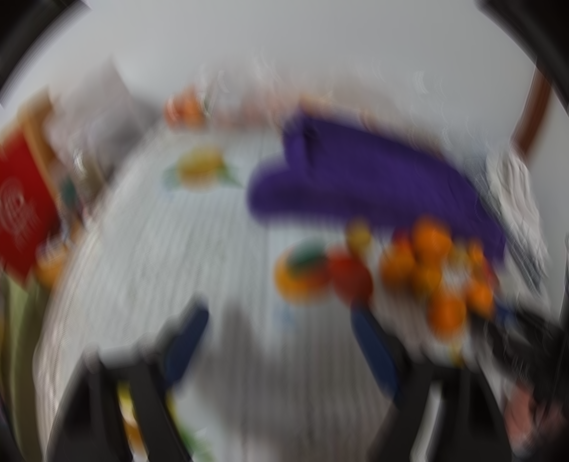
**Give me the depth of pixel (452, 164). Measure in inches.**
It's about 12.3 inches away.

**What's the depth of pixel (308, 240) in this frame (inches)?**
Maybe 7.4 inches.

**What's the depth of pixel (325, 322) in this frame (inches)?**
It's about 5.7 inches away.

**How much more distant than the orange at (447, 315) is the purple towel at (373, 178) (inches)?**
Roughly 5.0 inches.

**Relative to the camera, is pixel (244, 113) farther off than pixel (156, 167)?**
Yep

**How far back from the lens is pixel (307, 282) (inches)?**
That's 6.4 inches.

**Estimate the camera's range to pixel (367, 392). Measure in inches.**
Close to 4.5 inches.

